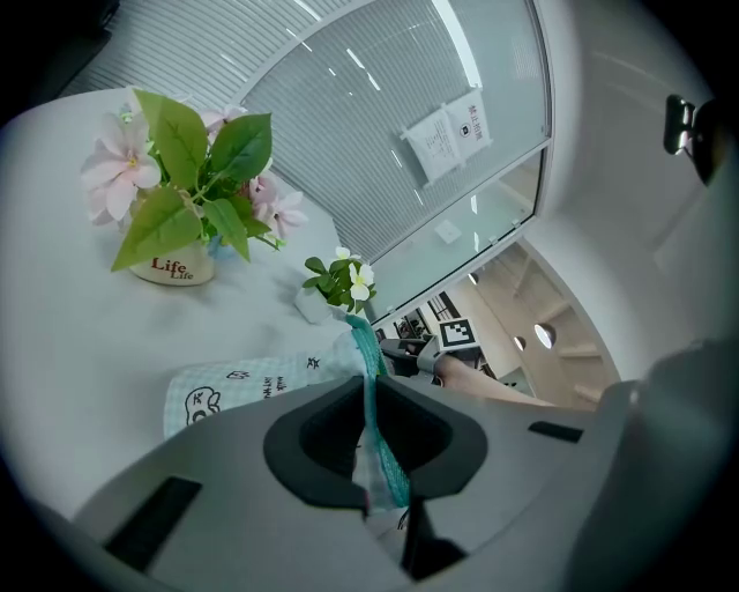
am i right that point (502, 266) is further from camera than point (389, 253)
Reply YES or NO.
YES
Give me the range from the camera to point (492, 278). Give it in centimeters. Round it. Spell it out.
four hundred forty centimetres
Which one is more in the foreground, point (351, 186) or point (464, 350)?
point (464, 350)
